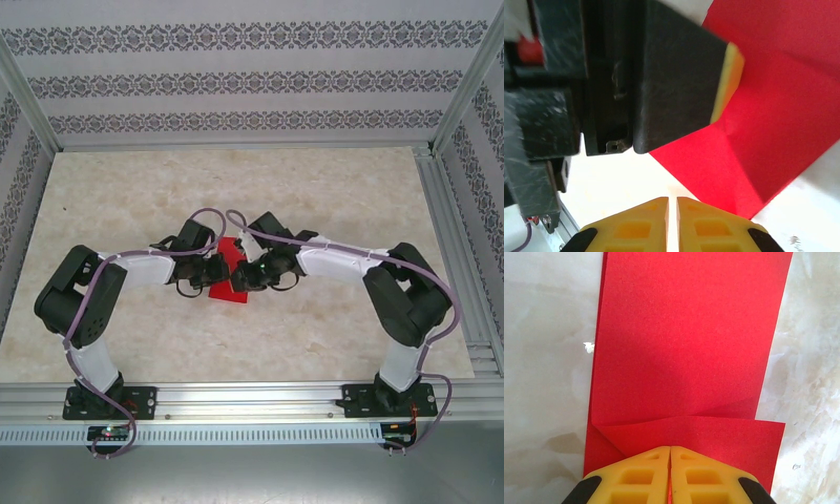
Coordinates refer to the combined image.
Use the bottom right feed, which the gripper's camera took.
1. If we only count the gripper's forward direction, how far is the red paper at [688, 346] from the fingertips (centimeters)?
Approx. 1.6 cm.
